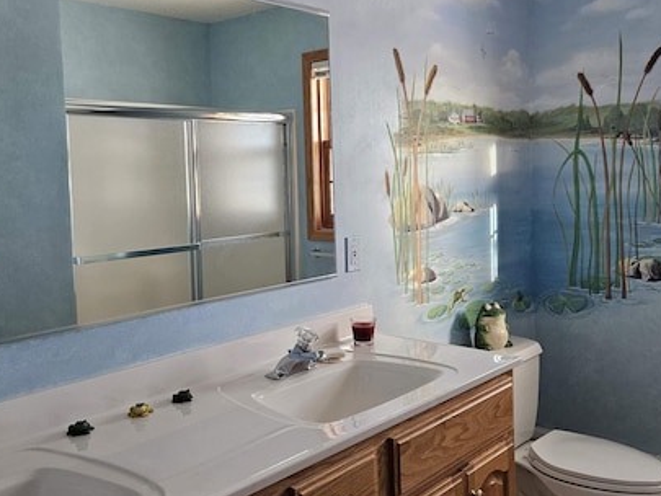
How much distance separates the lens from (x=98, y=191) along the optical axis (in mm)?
1651

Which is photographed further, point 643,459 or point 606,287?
point 606,287

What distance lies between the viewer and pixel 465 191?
2.82 metres

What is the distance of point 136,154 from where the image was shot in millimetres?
1732

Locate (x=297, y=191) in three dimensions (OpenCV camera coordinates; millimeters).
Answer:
(-99, -172, 2157)

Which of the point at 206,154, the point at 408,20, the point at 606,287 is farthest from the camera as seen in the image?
the point at 606,287

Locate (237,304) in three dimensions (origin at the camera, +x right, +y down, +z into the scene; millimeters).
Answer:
(-257, 154, 1979)

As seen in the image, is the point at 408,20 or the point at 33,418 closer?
the point at 33,418

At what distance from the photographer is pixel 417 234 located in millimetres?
2587

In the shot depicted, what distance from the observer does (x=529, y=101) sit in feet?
10.4

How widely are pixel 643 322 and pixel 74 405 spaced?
2295 millimetres

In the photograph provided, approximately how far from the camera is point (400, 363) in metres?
2.00

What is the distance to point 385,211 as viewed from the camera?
245 centimetres

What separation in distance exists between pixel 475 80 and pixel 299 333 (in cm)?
142

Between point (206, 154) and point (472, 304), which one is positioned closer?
point (206, 154)

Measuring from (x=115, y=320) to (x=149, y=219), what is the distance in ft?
0.85

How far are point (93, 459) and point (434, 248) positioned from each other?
1.60 meters

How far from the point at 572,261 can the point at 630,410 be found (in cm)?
66

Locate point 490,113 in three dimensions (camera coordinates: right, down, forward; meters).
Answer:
(0.67, -0.56, 2.94)

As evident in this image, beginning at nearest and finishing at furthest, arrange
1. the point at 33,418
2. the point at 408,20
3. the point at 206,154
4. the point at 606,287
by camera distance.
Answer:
the point at 33,418 → the point at 206,154 → the point at 408,20 → the point at 606,287

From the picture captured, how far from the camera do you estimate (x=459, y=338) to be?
9.29ft

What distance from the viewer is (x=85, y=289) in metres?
1.65

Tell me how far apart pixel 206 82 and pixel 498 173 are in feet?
5.12
